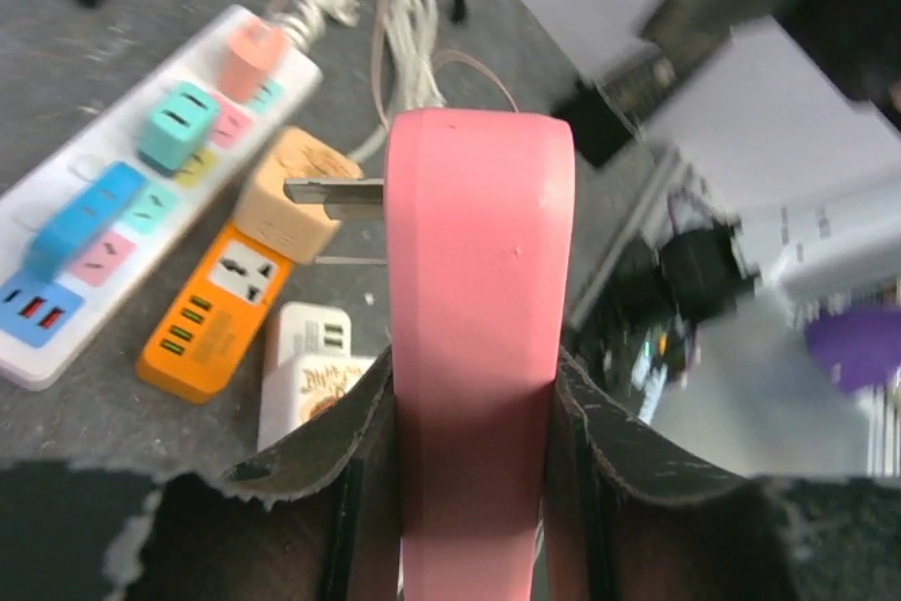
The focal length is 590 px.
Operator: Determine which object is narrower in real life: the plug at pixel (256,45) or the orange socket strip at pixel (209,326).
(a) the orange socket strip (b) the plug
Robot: b
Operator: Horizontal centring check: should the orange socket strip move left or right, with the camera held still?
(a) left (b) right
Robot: b
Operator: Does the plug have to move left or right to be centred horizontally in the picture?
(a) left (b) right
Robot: b
